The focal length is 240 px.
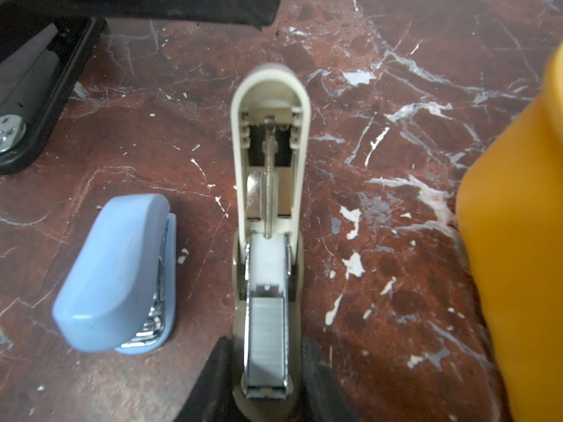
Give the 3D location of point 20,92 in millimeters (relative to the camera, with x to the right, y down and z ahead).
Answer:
(-177, -76, 148)

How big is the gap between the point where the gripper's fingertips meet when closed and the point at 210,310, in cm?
2.7

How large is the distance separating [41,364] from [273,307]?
0.104m

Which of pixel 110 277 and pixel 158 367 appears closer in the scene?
pixel 110 277

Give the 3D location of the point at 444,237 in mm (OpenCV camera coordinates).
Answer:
(79, 12, 122)

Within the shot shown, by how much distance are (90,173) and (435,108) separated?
21.5 cm

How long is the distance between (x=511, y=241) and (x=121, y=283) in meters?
0.131

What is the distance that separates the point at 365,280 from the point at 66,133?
19.8cm

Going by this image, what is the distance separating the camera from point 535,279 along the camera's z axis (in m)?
0.078

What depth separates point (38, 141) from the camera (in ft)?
0.444

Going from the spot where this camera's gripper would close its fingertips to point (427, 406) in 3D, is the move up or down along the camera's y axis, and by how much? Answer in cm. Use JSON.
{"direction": "down", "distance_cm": 1.8}

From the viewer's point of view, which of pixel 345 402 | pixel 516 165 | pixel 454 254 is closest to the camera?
pixel 345 402

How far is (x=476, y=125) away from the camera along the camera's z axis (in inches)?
6.03

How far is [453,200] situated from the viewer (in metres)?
0.131

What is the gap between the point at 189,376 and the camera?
9.4 cm

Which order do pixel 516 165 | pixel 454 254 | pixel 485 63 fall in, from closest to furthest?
pixel 516 165, pixel 454 254, pixel 485 63

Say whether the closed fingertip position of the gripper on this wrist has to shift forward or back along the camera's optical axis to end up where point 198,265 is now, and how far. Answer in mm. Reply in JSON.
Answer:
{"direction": "forward", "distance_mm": 19}

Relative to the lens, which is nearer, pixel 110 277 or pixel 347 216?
pixel 110 277

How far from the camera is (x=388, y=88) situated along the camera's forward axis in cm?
16.6

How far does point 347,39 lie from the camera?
18.8 centimetres

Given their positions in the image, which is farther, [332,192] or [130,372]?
[332,192]

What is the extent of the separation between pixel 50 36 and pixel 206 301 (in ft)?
0.703

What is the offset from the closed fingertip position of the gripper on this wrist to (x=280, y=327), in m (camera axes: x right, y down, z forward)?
(0.008, -0.012, -0.009)

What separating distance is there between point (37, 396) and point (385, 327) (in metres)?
0.146

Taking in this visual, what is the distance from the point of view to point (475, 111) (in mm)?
158

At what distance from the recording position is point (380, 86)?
0.546 feet

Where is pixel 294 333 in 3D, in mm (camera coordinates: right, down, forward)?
(4, 42, 87)
